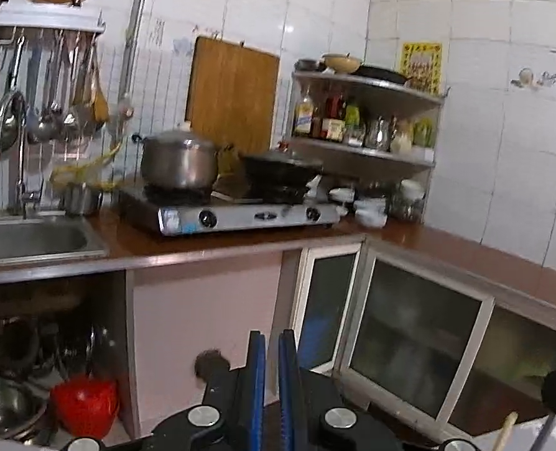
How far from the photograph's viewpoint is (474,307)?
3.688 feet

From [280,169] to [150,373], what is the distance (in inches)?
31.04

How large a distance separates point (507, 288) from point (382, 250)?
491 millimetres

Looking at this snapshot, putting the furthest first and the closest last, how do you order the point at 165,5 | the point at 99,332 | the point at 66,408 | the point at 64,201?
the point at 165,5
the point at 64,201
the point at 99,332
the point at 66,408

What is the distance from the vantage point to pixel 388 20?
6.250ft

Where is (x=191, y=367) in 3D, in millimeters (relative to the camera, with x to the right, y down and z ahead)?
(-269, 441, 1121)

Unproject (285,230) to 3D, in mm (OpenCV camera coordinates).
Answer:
(26, 15, 1270)

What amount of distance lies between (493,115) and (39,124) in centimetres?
182.9

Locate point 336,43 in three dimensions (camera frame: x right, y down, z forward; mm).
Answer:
(314, -981, 1893)

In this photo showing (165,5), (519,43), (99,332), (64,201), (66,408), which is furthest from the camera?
(519,43)

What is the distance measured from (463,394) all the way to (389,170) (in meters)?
1.164

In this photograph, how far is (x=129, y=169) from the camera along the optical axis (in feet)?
4.405

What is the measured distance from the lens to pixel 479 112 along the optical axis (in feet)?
5.194

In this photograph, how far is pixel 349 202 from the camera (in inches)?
72.77

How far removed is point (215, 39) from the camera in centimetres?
142.8

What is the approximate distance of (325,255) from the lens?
133.2 cm

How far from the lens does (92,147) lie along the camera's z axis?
3.995 ft

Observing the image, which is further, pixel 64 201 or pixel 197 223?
pixel 64 201

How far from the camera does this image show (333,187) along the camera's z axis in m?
2.009

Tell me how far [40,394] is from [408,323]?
1284 millimetres

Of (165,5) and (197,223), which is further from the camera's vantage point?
(165,5)

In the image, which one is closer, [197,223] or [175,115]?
[197,223]

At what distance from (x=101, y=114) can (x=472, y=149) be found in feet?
5.179
